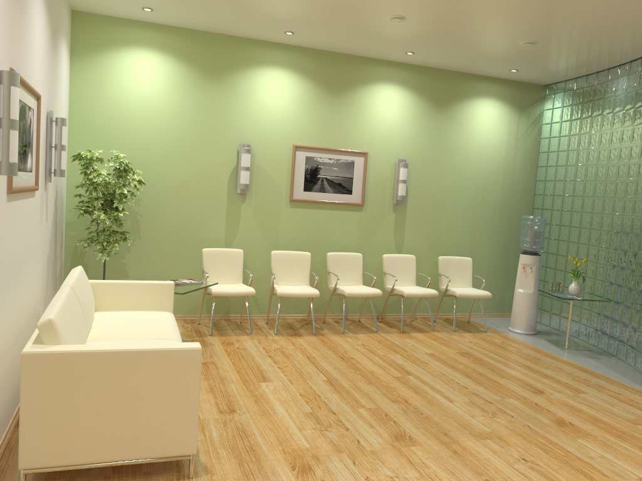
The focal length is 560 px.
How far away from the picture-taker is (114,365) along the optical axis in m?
2.85

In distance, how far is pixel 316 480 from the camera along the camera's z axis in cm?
313

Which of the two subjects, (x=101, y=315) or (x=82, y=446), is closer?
(x=82, y=446)

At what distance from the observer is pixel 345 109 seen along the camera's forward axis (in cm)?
698

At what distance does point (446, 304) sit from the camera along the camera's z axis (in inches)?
305

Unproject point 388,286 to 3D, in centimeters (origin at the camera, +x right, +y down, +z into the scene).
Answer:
(86, 59, 707)

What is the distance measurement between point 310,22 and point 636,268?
4.33 metres

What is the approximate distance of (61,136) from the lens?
451 cm

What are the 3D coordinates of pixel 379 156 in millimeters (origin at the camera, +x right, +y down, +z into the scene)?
(758, -1091, 7190)

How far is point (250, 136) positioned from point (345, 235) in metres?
1.73

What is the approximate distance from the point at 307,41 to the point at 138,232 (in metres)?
2.93

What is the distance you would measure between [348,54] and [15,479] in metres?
5.70

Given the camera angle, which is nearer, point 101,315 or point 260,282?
point 101,315

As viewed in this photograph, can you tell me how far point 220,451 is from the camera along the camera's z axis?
3.39 metres

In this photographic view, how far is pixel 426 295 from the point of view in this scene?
6781 mm

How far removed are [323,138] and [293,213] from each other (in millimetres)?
1020

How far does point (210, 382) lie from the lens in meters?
4.55

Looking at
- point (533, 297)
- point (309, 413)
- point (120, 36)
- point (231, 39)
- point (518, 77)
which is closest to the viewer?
point (309, 413)

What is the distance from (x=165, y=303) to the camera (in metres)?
4.83

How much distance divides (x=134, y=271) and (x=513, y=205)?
17.1 feet

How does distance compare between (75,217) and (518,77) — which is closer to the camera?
(75,217)

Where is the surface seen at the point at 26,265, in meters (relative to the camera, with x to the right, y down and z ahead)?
(-2.02, 0.17, 3.81)

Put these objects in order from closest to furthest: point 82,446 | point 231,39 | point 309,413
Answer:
point 82,446 → point 309,413 → point 231,39
